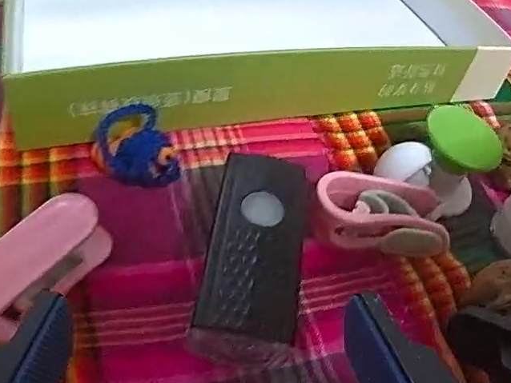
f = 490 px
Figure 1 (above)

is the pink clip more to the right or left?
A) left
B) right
A) left
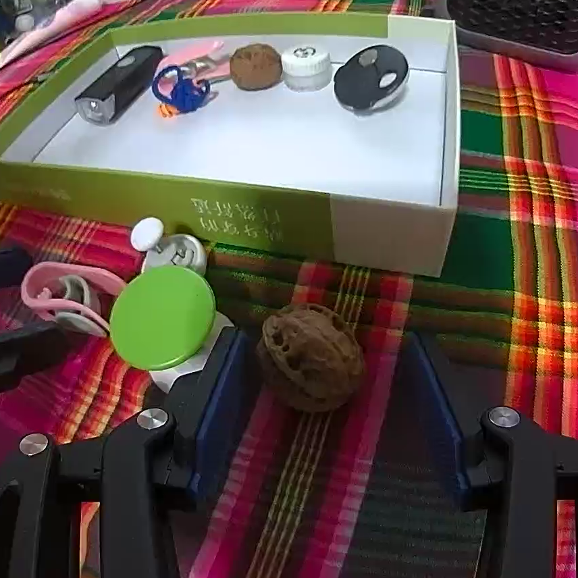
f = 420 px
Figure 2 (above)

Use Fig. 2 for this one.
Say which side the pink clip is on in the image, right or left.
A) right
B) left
B) left
